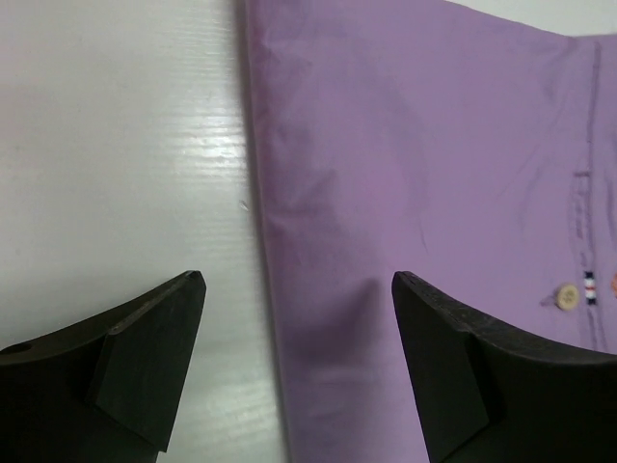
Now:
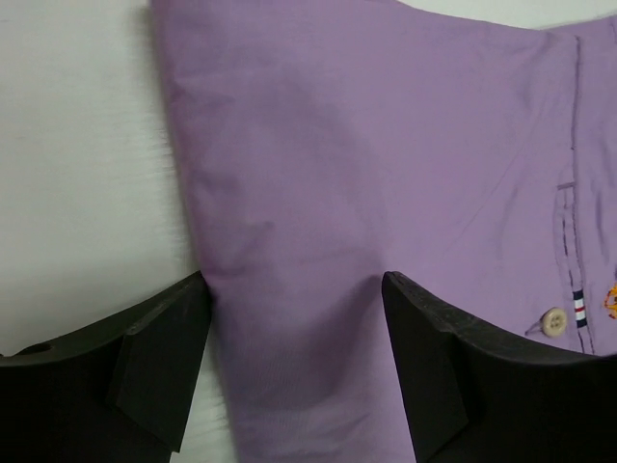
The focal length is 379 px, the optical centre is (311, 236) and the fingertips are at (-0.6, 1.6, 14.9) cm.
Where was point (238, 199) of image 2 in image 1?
[307, 150]
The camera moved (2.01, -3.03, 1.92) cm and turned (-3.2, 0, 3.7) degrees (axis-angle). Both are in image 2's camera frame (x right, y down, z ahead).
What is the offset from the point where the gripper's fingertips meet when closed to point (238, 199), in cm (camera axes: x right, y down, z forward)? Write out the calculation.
Same point in image 1: (307, 150)
Lens distortion: small
Corrected for the turn = (307, 150) rotated by (3.2, 0, -3.7) degrees = (301, 128)
Disparity in y = 128 - 199 = -71 px
Pixels from centre = 128 - 236 = -108 px
Depth = (focal length * move down - pixels from centre * move ahead) / disparity = (379 * (-3.03) - (-108) * 1.92) / (-71) = (-1148.37 - (-207.36)) / (-71) = -941.01 / (-71) = 13.3 cm
Right of the camera = (x - centre x) * depth / focal length = (238 - 311) * 13.3 / 379 = -2.6 cm
Down from the camera = (y - centre y) * depth / focal length = (199 - 236) * 13.3 / 379 = -1.3 cm
From the fingertips = (right, down, depth) - fingertips = (-2.6, -1.3, 13.3) - (-0.6, 1.6, 14.9) = (-2.0, -2.9, -1.6) cm
Between the fingers? no
